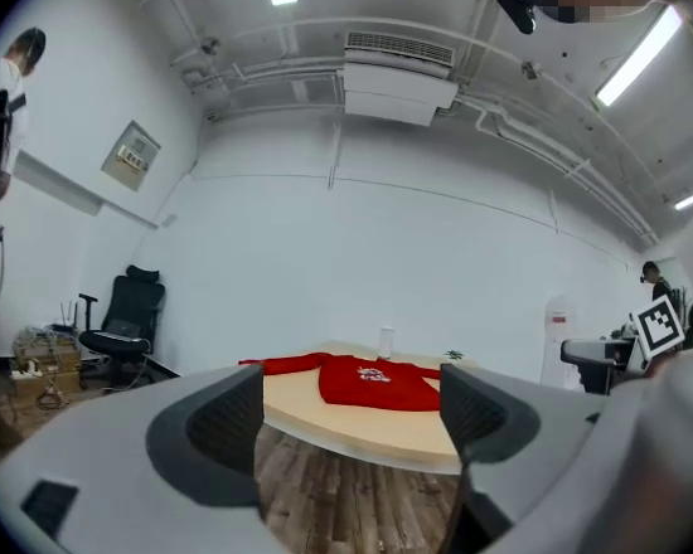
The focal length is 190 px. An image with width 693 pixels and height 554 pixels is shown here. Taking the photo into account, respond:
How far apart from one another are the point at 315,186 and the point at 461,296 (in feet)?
5.159

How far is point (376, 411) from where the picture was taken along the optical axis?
16.01 inches

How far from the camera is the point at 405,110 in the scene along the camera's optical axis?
1.389 meters

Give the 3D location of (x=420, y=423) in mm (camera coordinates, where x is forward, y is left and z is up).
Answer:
(354, -165, -338)

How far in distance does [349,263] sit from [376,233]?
0.333 meters

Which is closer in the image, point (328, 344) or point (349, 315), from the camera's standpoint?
point (328, 344)

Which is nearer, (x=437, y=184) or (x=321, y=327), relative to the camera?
(x=321, y=327)

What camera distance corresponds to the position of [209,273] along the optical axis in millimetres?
1504

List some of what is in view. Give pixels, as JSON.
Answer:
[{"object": "framed notice", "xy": [135, 155]}]

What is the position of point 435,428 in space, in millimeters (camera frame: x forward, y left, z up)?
(329, -192, -337)

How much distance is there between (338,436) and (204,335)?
165.9 cm

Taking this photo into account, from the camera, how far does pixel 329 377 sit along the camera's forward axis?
0.584 meters

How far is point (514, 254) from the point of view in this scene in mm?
1446

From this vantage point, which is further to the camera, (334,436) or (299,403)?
(299,403)

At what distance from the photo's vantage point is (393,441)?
0.289 meters

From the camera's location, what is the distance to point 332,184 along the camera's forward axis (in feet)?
5.249

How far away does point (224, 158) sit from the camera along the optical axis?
171.6 centimetres

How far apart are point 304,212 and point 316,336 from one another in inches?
40.54
